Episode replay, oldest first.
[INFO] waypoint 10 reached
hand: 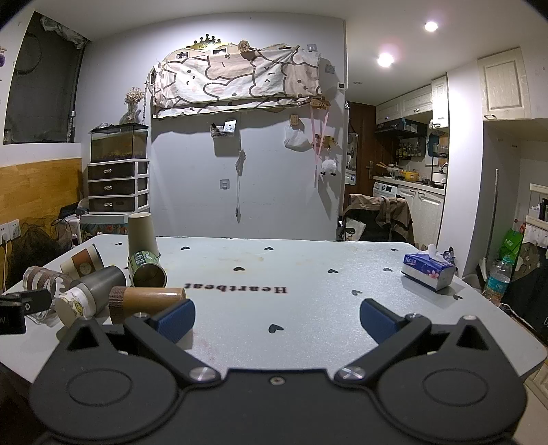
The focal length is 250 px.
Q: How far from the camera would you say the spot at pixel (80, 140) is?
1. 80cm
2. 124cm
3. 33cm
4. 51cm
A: 2.
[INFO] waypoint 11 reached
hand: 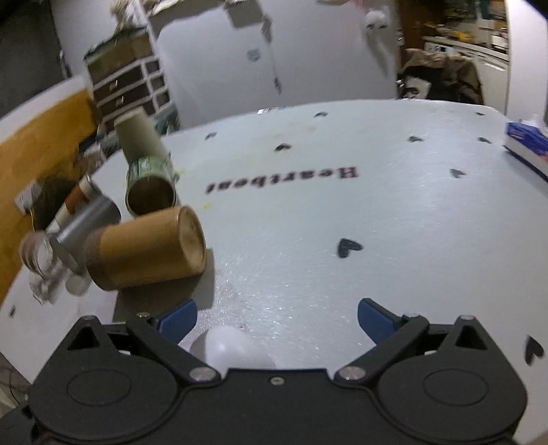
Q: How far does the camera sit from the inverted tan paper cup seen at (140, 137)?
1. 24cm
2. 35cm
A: 2.
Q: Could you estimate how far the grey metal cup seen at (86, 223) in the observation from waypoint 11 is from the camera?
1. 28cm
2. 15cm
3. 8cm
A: 1.
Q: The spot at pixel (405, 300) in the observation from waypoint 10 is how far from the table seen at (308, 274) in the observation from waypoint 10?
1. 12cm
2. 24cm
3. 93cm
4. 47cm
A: 2.
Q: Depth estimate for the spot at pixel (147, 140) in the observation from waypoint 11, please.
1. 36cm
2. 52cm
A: 1.
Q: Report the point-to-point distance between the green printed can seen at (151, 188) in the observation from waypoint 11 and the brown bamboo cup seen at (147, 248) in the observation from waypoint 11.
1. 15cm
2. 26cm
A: 1.
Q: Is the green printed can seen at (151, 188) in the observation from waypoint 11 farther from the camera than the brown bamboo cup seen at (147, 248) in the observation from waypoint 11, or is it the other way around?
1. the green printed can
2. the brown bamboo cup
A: 1.
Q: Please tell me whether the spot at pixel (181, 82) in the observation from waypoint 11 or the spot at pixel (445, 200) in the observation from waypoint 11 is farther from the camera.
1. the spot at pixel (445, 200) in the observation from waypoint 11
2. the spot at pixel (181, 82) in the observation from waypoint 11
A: 2.
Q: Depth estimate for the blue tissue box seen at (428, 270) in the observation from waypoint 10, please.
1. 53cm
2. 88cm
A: 1.
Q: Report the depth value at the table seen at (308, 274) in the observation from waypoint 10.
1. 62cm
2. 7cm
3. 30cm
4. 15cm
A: 1.
